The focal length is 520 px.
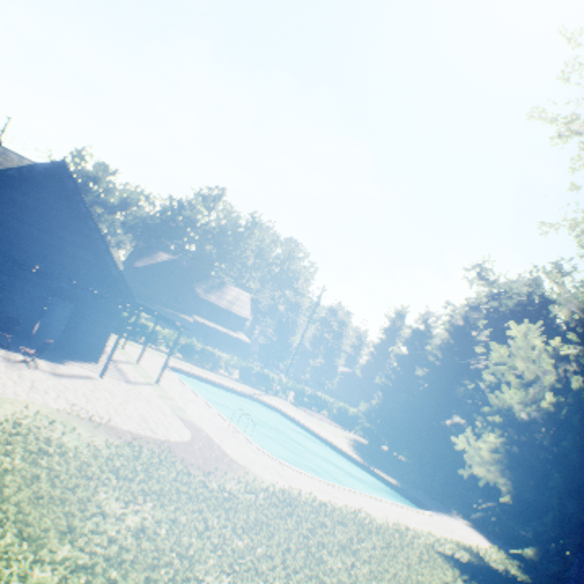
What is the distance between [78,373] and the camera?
20593mm

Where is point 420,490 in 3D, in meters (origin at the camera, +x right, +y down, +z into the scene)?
(7.23, 11.25, 29.26)

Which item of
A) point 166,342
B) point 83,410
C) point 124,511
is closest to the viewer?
point 124,511

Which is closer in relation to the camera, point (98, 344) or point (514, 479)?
point (514, 479)

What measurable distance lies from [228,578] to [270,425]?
31.2 m

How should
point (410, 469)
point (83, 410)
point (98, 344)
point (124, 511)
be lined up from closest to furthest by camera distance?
point (124, 511) → point (83, 410) → point (98, 344) → point (410, 469)

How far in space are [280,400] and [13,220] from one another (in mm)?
29490

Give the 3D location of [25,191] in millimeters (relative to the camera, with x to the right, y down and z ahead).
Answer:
(-11524, -4313, 22461)

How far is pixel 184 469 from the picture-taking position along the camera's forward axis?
13973mm

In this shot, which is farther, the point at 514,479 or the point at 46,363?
the point at 46,363

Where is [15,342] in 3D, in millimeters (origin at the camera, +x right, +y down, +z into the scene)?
(-11330, 2098, 21205)

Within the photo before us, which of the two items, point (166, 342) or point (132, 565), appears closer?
point (132, 565)

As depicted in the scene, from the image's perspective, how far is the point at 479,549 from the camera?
20.2 meters

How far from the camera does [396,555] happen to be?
14.4 metres

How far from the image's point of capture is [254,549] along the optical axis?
35.0 feet

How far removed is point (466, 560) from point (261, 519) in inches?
352

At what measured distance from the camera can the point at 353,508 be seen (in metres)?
18.1

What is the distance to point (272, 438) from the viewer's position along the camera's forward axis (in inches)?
1535

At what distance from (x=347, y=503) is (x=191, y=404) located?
31.2 ft

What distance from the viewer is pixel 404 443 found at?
3719 cm

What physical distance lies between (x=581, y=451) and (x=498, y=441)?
4.14 metres

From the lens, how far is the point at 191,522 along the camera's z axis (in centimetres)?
1065

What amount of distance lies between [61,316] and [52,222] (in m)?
4.20
